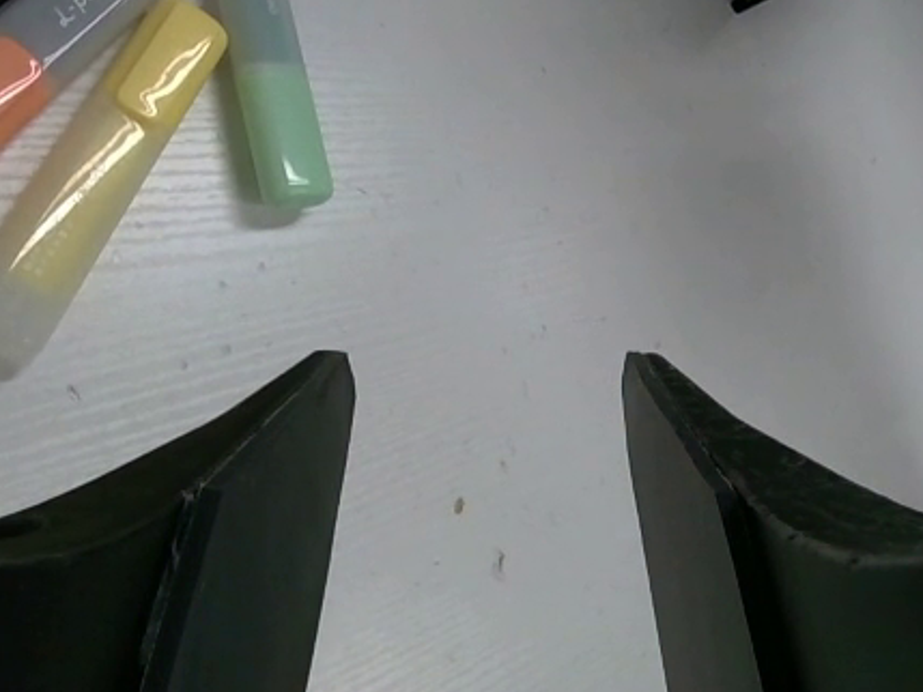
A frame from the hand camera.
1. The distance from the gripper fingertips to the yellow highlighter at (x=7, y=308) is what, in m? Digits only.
0.142
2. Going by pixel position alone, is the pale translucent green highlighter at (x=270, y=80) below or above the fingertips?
above
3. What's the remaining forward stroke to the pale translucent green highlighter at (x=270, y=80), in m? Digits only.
0.133
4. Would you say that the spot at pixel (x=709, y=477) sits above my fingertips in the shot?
no
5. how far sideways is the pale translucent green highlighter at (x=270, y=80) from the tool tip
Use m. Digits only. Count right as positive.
-0.072
